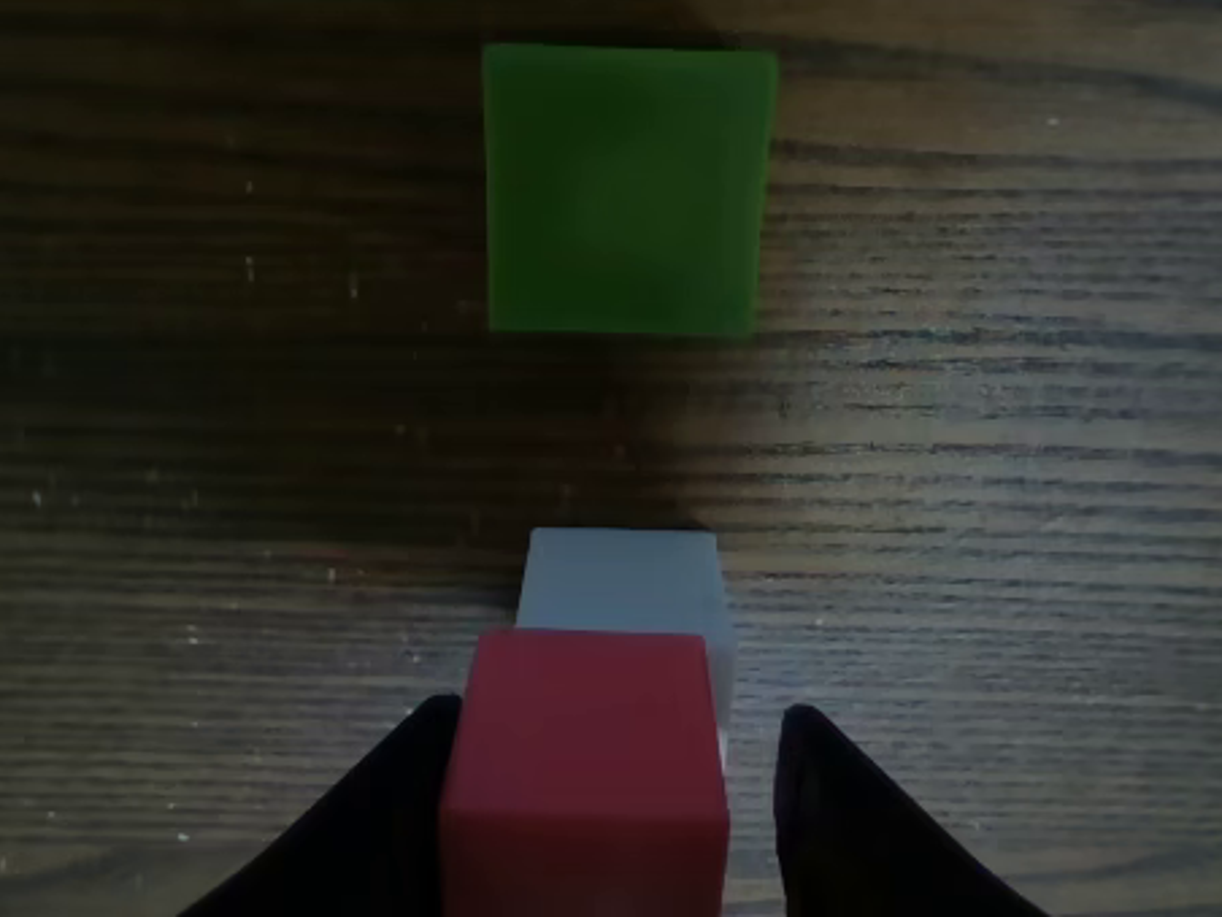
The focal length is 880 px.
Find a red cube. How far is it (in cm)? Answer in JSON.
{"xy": [582, 766], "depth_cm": 8.1}
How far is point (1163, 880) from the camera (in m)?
0.151
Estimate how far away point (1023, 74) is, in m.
0.101
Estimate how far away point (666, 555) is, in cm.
11.8
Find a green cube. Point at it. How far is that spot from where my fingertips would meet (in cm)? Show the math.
Where the fingertips would meet: pixel (612, 756), depth: about 9.6 cm
Green cube: pixel (625, 190), depth: about 8.5 cm
Forward = object depth - fingertip depth = 8.5 - 9.6 = -1.1 cm
Right of the fingertips: about 0.1 cm
Down from the fingertips: about -5.9 cm
Distance = sqrt(forward^2 + right^2 + down^2) = sqrt((-1.1)^2 + 0.1^2 + (-5.9)^2) = 6.0 cm
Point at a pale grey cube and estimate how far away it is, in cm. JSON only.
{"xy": [623, 588], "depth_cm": 11.1}
